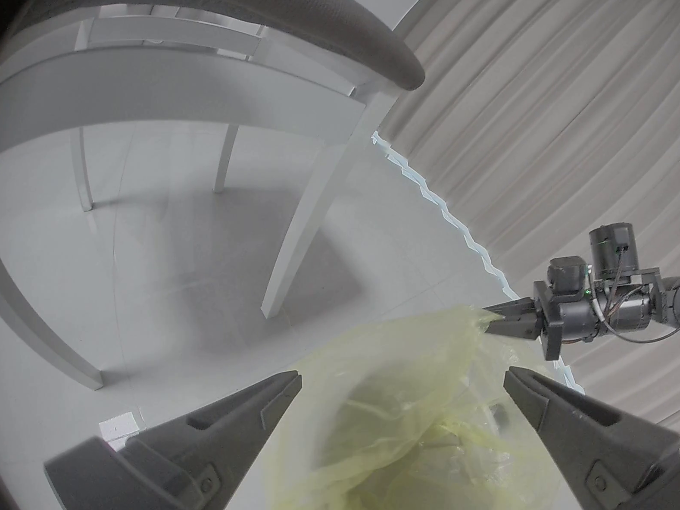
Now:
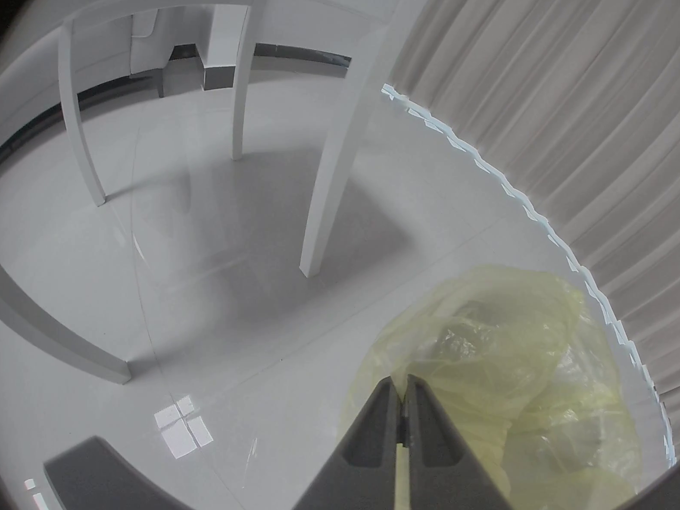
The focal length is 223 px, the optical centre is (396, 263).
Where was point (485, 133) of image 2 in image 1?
[456, 187]
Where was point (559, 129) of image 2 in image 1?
[523, 192]
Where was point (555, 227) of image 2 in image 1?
[510, 281]
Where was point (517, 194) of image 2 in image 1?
[478, 247]
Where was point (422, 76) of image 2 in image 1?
[406, 126]
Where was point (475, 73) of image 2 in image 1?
[453, 131]
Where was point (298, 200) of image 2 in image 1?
[268, 242]
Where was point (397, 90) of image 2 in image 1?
[380, 136]
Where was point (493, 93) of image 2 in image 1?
[467, 152]
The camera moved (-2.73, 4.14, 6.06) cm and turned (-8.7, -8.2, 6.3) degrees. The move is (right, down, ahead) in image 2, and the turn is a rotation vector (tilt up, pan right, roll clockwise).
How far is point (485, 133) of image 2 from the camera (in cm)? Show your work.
Match in image 1: (456, 187)
Lens distortion: too large to triangulate
Estimated depth ≈ 117.5 cm
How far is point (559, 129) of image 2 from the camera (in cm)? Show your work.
Match in image 1: (523, 192)
Lens distortion: too large to triangulate
Estimated depth ≈ 87.5 cm
